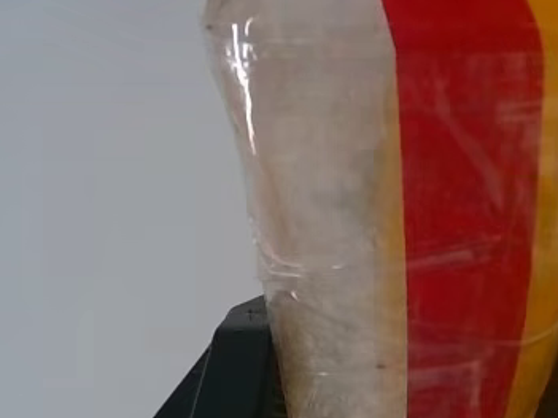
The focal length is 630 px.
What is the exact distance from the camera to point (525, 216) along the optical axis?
0.060m

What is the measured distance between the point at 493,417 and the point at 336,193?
34 millimetres

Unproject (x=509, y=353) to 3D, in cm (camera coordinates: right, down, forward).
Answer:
(2.5, 1.6, 6.6)

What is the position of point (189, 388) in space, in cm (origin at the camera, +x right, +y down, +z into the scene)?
(-1.0, 2.0, 6.9)

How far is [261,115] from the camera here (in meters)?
0.063

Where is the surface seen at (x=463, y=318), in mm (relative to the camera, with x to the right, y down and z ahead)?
(19, 11, 64)

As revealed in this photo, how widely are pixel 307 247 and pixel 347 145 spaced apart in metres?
0.012

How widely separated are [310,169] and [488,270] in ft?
0.067

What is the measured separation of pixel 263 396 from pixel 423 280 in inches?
0.82

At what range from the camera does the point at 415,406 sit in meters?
0.070

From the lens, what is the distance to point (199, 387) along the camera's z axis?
2.69 inches

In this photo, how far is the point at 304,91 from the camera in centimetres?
6.1

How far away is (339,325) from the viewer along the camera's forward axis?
68mm

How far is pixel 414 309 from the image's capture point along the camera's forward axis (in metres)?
0.064

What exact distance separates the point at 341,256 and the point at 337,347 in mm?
12

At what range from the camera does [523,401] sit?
6.9 cm

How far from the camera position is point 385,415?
72 millimetres
